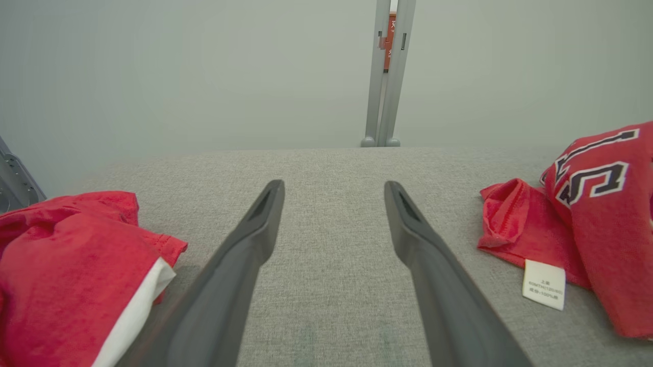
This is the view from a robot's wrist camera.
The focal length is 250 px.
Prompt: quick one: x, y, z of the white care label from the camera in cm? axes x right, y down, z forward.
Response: 15.9, 7.6, 17.5

